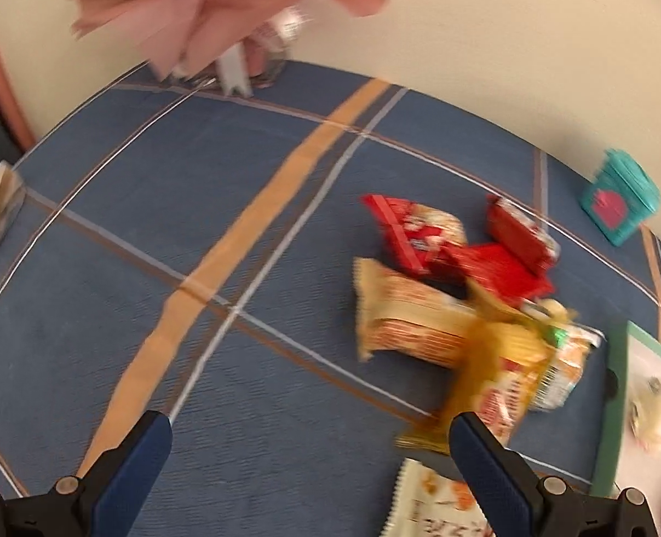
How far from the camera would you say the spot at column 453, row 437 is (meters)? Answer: 0.099 meters
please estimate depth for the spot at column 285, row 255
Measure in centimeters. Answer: 24.1 centimeters
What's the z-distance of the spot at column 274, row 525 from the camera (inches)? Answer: 5.7 inches
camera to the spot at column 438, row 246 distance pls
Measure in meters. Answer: 0.208 meters
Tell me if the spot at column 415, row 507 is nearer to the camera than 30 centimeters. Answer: Yes
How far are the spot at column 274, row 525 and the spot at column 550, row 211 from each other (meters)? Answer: 0.370 meters
